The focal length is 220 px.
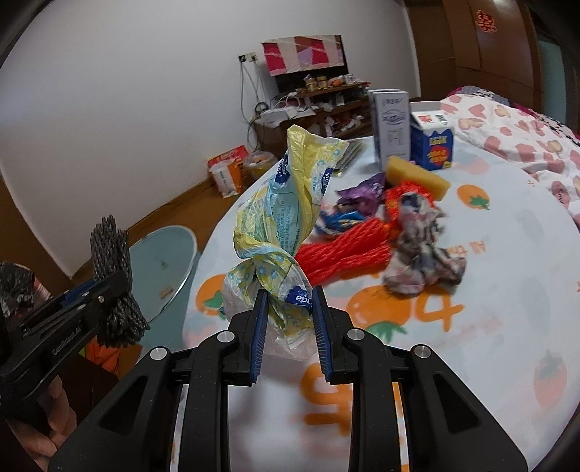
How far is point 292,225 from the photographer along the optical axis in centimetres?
13.0

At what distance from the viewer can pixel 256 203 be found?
0.13m

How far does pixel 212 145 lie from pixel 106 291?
1973mm

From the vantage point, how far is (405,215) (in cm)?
18.8

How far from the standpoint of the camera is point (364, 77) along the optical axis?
7.329ft

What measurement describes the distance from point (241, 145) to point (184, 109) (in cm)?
61.6

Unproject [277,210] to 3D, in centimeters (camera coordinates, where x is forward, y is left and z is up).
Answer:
(12.9, 0.5, 1.6)

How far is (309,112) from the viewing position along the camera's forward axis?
161.0cm

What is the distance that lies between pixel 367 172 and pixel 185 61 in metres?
1.92

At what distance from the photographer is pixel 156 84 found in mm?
1264

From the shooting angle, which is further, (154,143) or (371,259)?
(154,143)

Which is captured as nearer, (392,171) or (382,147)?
(392,171)

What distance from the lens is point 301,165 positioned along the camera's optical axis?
12.6cm

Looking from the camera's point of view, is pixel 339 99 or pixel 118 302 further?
pixel 339 99

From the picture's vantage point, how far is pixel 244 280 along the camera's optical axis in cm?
13.0

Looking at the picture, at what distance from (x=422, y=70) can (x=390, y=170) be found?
4327mm

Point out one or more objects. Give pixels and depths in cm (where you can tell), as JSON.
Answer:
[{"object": "red foam net", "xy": [341, 251]}, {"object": "bedsheet", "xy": [489, 291]}, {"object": "yellow sponge", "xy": [417, 176], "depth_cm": 22.3}, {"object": "crumpled rag", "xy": [421, 251], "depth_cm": 17.0}]

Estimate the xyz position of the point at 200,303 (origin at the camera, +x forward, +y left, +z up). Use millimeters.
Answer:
(214, 90, -67)
